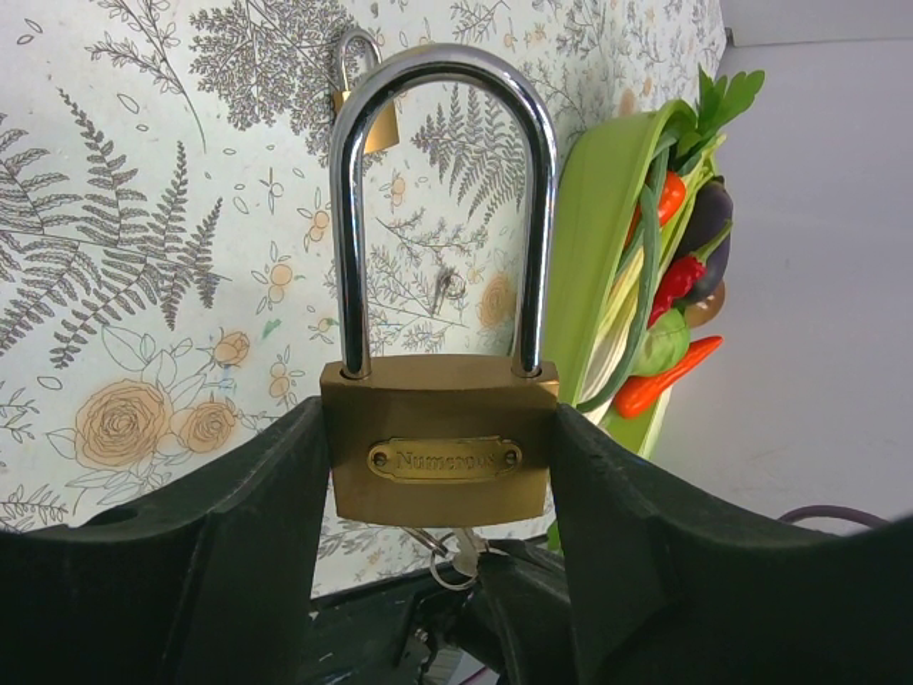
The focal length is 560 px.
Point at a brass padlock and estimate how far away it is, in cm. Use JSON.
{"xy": [438, 438], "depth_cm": 13.6}
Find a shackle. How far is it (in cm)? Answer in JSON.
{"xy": [435, 63], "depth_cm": 10.2}
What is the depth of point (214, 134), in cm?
23.4
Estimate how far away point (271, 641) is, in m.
0.092
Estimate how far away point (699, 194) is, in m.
0.555
